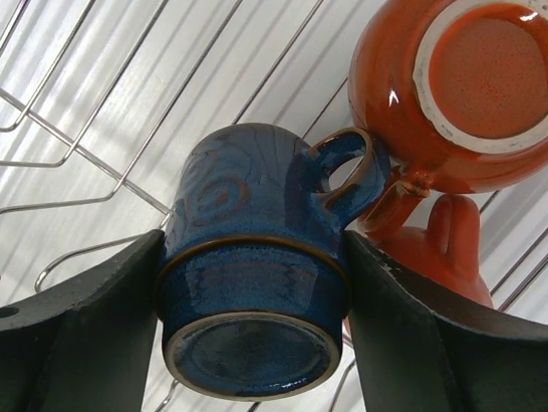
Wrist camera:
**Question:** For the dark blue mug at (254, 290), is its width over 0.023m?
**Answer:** yes

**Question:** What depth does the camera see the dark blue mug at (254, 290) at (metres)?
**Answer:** 0.10

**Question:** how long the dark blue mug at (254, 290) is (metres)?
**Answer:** 0.09

